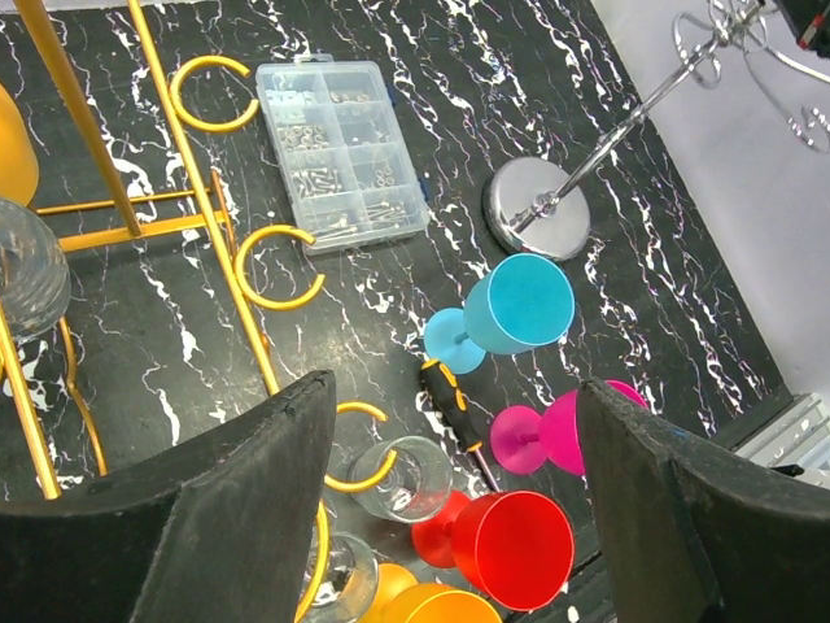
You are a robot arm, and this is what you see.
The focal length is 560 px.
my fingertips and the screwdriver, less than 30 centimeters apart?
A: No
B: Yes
A: No
